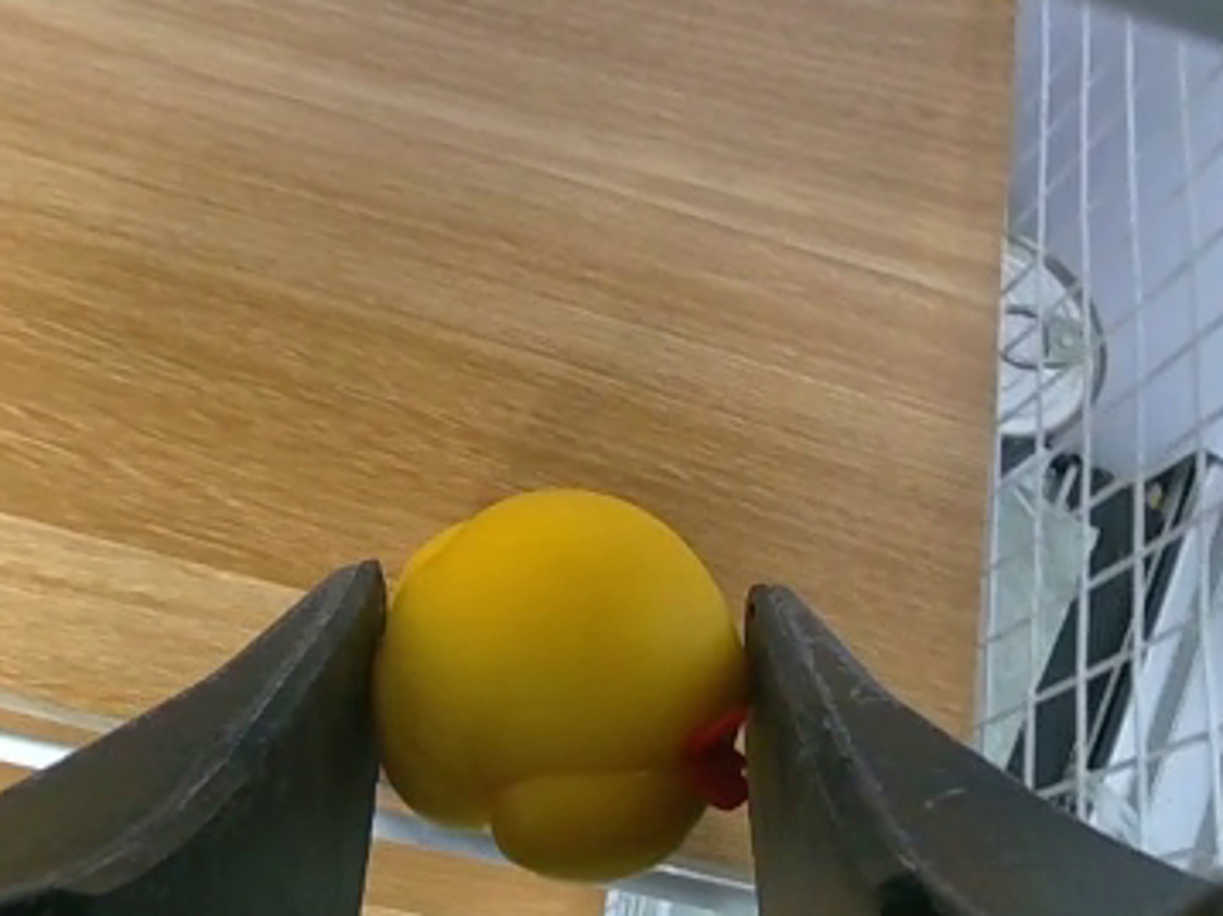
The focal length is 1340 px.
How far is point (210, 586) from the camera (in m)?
0.172
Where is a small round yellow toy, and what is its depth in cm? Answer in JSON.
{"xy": [558, 671], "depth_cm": 13.3}
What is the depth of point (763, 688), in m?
0.130
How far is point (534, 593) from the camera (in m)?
0.136
